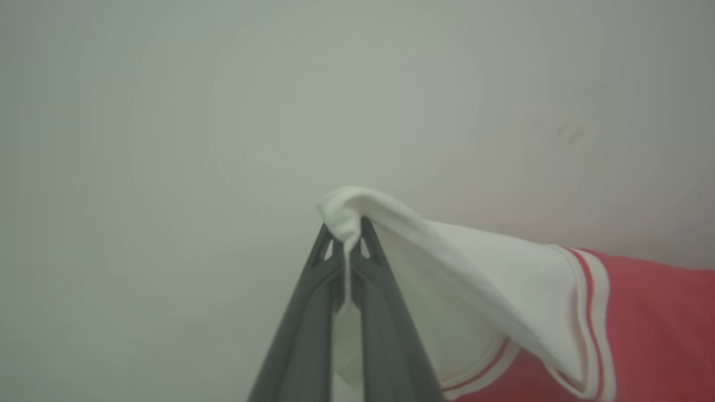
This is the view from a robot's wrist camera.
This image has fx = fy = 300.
Estimate the camera's range to the spot at pixel column 313, row 222. Report lengths in inches.
Answer: 9 inches, roughly.
Distance of the spot at pixel column 73, row 109 from the lens? Report lengths in inches.
Answer: Maybe 8 inches.
If I'm looking through this camera, how far away is the spot at pixel column 489, row 102? Report lengths in inches.
Answer: It's about 8 inches away.
